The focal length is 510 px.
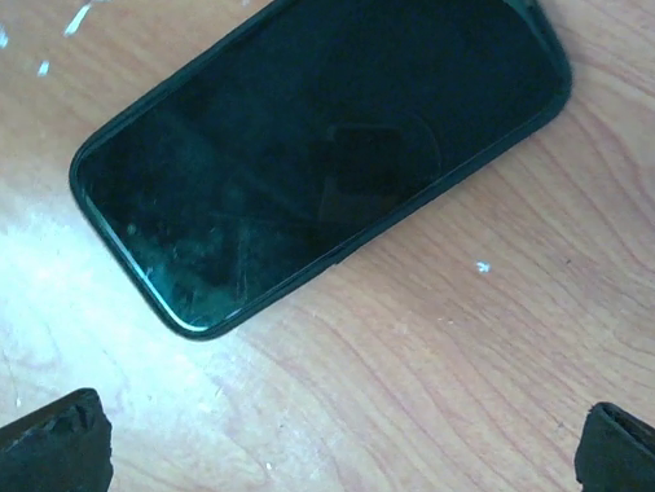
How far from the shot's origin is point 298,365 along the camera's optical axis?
178mm

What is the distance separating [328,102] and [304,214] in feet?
0.115

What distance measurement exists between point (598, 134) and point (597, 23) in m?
0.034

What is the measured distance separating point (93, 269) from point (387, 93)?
117mm

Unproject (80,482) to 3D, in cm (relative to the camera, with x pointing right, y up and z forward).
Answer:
(-4.3, -4.1, 8.9)

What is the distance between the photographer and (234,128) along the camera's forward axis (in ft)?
0.520

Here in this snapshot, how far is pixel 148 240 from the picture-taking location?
165 mm

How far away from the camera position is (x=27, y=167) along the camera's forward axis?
0.175 m

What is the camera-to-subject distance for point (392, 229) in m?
0.168

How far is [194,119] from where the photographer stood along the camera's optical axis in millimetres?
159

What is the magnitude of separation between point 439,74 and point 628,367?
117 mm

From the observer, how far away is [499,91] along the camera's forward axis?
0.499 feet

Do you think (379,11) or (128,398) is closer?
(379,11)

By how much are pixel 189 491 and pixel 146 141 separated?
0.128m

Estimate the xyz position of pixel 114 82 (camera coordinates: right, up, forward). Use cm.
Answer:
(-7.0, 5.4, 16.8)

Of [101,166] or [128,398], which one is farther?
[128,398]

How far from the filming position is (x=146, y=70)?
167mm

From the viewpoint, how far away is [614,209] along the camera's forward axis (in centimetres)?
16.2

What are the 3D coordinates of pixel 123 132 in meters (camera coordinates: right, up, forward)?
(-0.064, 0.036, 0.161)

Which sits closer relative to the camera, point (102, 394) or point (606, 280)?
point (606, 280)

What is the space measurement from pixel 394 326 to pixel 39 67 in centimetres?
14.8
